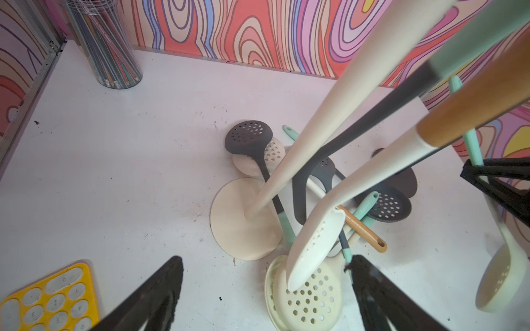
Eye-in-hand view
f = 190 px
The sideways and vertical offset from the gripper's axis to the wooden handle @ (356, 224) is 16.8 cm right and 16.5 cm down.
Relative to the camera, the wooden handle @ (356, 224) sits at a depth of 34.6 cm.
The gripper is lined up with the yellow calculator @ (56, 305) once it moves 25.0 cm left and 15.3 cm down.
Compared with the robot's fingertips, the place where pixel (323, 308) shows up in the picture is lower.
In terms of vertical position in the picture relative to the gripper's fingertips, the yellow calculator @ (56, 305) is further down.
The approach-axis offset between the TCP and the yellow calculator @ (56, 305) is 6.3 cm.
